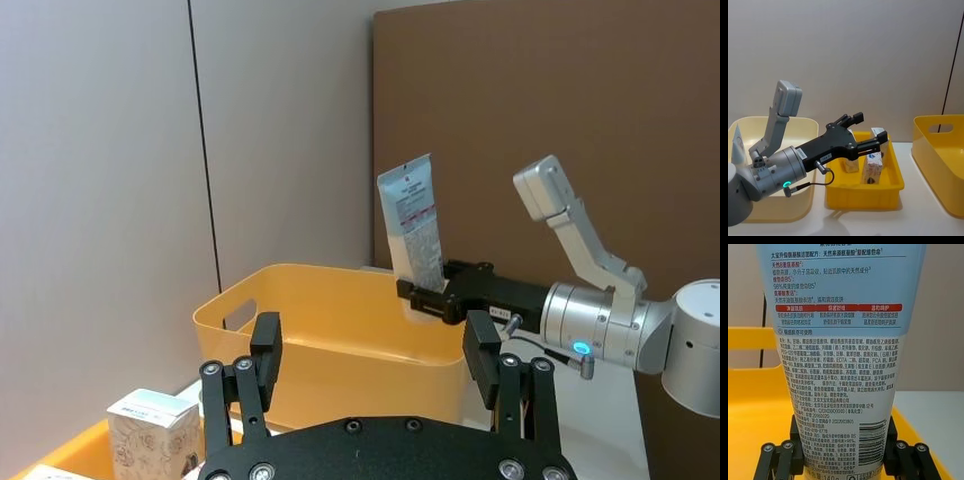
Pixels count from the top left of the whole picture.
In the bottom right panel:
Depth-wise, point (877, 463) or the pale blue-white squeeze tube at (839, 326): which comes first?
the pale blue-white squeeze tube at (839, 326)
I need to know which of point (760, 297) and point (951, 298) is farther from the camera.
point (951, 298)
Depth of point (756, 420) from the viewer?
371 mm
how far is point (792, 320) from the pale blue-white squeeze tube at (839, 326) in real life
17 mm
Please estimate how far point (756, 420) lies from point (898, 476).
272 mm
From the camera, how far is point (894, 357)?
115 mm
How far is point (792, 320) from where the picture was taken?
103 mm
